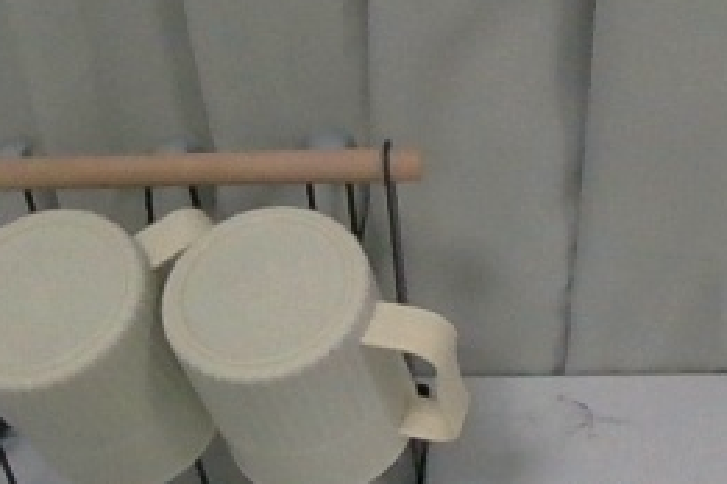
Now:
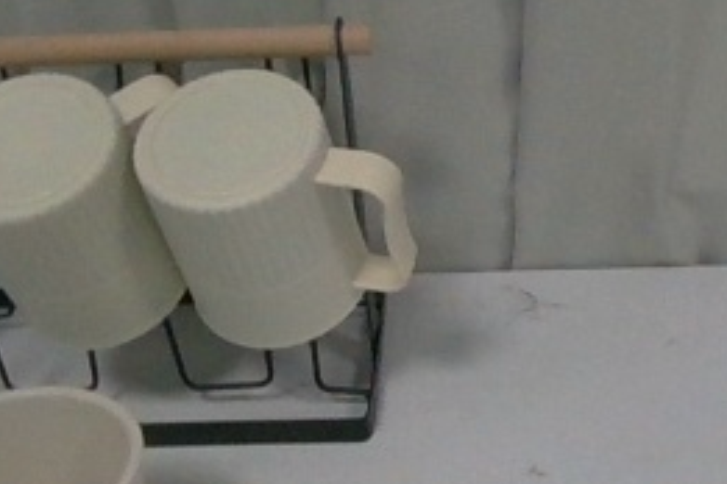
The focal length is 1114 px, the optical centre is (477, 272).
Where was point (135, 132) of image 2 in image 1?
[163, 280]
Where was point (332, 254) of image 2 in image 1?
[378, 407]
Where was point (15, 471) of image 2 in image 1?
out of view
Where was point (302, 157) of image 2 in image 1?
[346, 318]
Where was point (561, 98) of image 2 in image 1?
[625, 209]
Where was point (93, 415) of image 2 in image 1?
out of view
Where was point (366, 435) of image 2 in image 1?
out of view
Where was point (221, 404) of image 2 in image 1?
out of view
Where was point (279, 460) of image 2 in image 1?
out of view
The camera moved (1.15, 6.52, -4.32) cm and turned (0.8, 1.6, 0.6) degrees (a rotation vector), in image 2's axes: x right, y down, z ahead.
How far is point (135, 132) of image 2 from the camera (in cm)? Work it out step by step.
Match in image 1: (163, 280)
Lens distortion: small
Corrected for the turn = (163, 280) rotated by (-0.8, -1.6, -0.6) degrees = (129, 299)
Parallax in y = 299 - 132 = 167 px
Pixels from centre = 299 - 272 = 27 px
Depth = (focal length * move down - pixels from centre * move ahead) / parallax = (1114 * 6.52 - 27 * (-4.32)) / 167 = (7263.28 - (-116.64)) / 167 = 7379.92 / 167 = 44.2 cm
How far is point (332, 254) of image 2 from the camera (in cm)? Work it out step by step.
Match in image 1: (378, 407)
Lens distortion: small
Corrected for the turn = (378, 407) rotated by (-0.8, -1.6, -0.6) degrees = (348, 424)
Parallax in y = 424 - 254 = 170 px
Pixels from centre = 424 - 272 = 152 px
Depth = (focal length * move down - pixels from centre * move ahead) / parallax = (1114 * 6.52 - 152 * (-4.32)) / 170 = (7263.28 - (-656.64)) / 170 = 7919.92 / 170 = 46.6 cm
